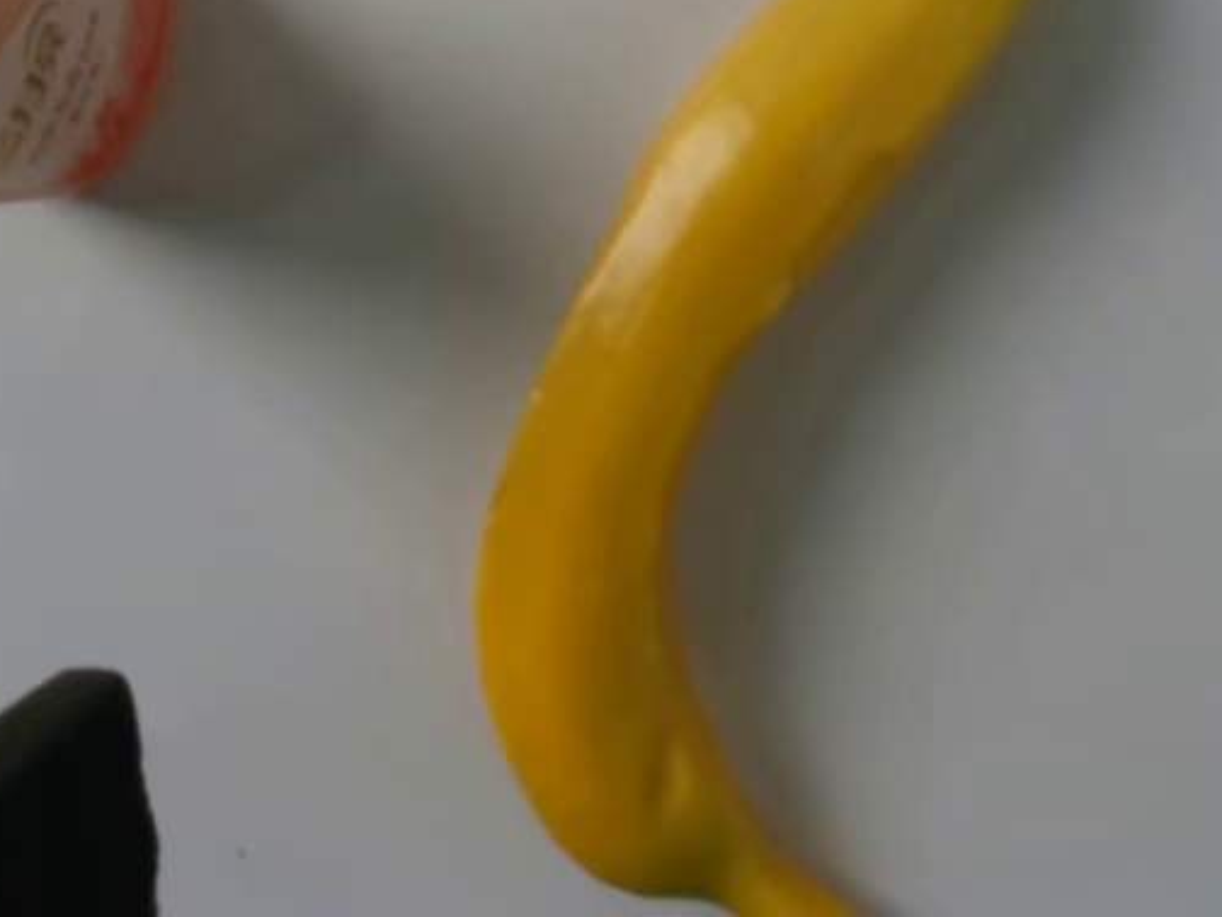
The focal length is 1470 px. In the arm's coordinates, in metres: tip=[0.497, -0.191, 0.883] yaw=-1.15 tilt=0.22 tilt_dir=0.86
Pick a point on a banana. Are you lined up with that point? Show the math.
Banana: at (687, 430)
Going straight down, the gripper lands at: (729, 367)
Error right in the image ≈ -0.007 m
Error up in the image ≈ -0.012 m
Image right, in the arm's axes = (cos(yaw), sin(yaw)) = (cos(-1.15), sin(-1.15)) = (0.408, -0.913)
Image up, in the arm's axes = (-sin(yaw), cos(yaw)) = (0.913, 0.408)
Move = error right × image right + error up × image up = -0.007 × (0.408, -0.913) + (-0.012) × (0.913, 0.408) = (-0.014, 0.001) m
Goal = tip + move = (0.497, -0.191) + (-0.014, 0.001) = (0.483, -0.190) m
Length of the move = √((-0.014)² + 0.001²) = 0.014 m
Lined up (within 0.02 m)? 0.014 < 0.02, so yes
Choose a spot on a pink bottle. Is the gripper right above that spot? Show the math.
Pink bottle: at (10, 35)
Going straight down, the gripper lands at: (729, 367)
Error right in the image ≈ -0.103 m
Error up in the image ≈ 0.052 m
Image right, in the arm's axes = (cos(yaw), sin(yaw)) = (cos(-1.15), sin(-1.15)) = (0.408, -0.913)
Image up, in the arm's axes = (-sin(yaw), cos(yaw)) = (0.913, 0.408)
Move = error right × image right + error up × image up = -0.103 × (0.408, -0.913) + 0.052 × (0.913, 0.408) = (0.005, 0.115) m
Goal = tip + move = (0.497, -0.191) + (0.005, 0.115) = (0.502, -0.076) m
Length of the move = √(0.005² + 0.115²) = 0.115 m
Lined up (within 0.02 m)? 0.115 ≥ 0.02, so no
